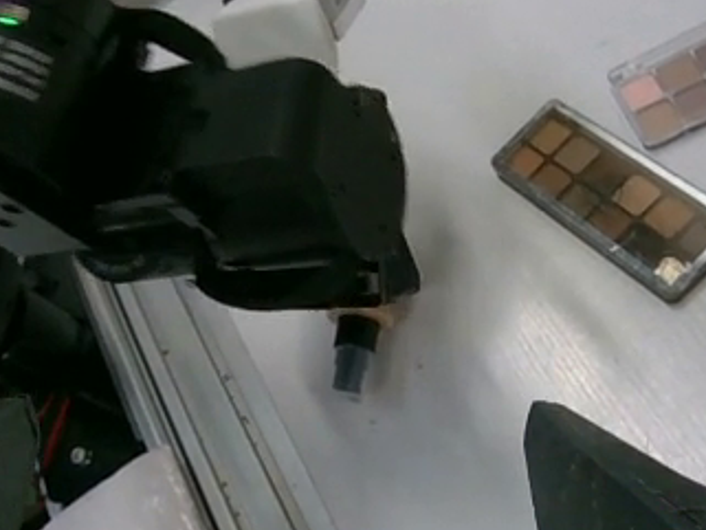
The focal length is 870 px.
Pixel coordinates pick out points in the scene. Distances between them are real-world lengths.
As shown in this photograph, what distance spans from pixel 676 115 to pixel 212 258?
0.280 metres

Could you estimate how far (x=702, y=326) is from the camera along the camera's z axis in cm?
41.3

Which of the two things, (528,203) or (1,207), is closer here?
(1,207)

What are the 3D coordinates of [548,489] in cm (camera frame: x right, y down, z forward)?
(3.1, 3.6, 13.6)

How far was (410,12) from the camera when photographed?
57.8 centimetres

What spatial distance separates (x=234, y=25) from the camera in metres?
0.386

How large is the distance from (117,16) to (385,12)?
33.9 cm

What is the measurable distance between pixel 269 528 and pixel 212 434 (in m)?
0.071

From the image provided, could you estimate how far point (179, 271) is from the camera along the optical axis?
32.0 centimetres

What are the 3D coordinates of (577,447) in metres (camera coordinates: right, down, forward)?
(0.032, 0.026, 0.123)

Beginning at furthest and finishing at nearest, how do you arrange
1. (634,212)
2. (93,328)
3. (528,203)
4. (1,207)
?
1. (93,328)
2. (528,203)
3. (634,212)
4. (1,207)

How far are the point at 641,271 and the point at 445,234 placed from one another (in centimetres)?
11.1

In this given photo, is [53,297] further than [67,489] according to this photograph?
Yes

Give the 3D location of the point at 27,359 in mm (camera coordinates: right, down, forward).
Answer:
(-197, 57, 511)

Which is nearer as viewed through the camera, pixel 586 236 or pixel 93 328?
pixel 586 236

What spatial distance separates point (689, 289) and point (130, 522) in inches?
12.68

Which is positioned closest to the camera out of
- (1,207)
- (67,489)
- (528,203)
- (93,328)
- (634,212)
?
(1,207)

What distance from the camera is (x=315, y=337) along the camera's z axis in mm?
497

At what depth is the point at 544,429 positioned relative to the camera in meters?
0.141

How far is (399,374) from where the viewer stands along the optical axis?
466 mm

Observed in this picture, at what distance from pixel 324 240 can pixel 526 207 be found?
230mm

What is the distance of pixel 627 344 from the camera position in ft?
1.390

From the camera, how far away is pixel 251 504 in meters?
0.471
